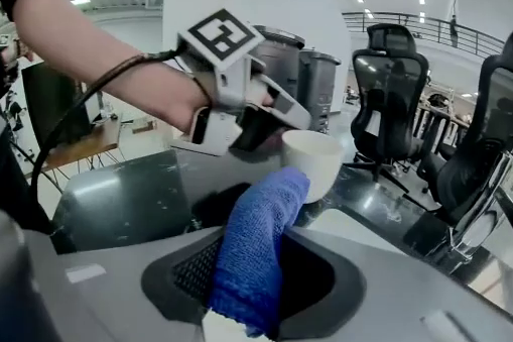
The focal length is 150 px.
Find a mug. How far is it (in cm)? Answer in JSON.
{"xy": [310, 161], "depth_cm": 16.8}
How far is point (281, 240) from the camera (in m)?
0.089
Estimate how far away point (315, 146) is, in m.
0.202
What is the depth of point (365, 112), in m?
0.910
